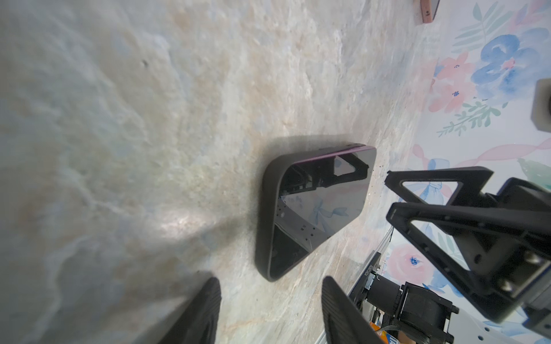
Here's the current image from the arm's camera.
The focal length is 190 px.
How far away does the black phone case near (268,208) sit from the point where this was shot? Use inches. ~4.1 inches.
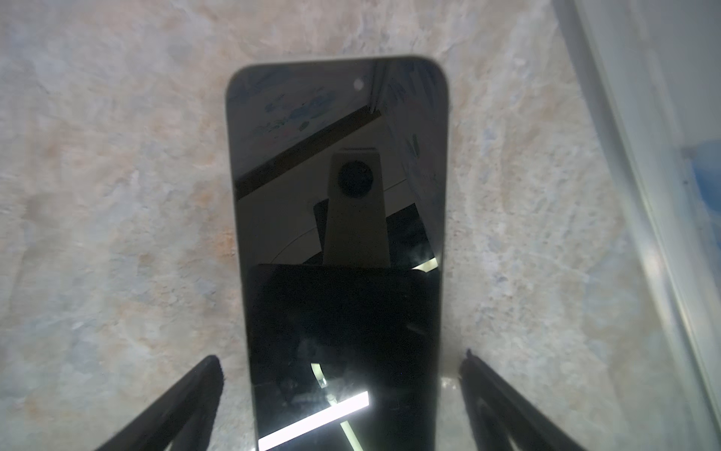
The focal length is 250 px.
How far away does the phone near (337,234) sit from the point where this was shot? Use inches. ~3.7 inches.
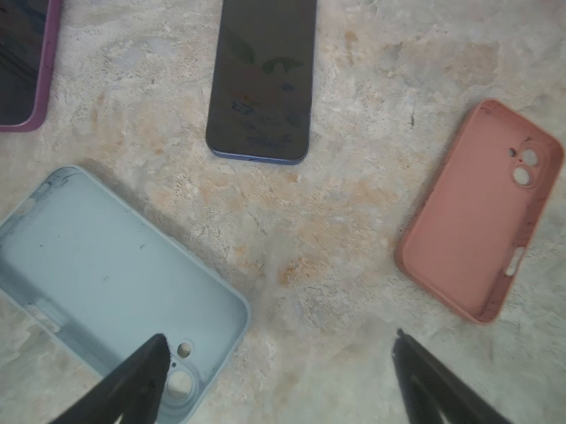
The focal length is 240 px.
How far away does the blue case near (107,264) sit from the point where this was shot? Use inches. ~5.8 inches.
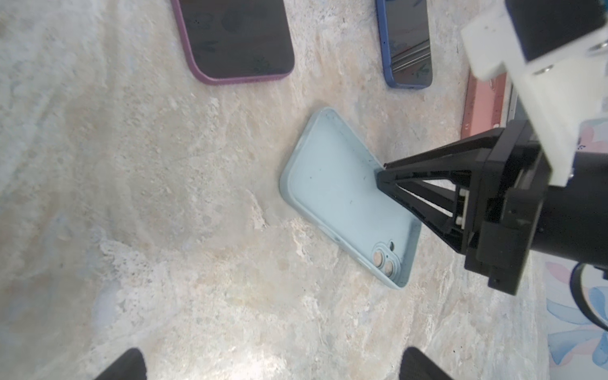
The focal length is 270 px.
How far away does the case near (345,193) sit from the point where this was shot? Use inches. ~8.6 inches.
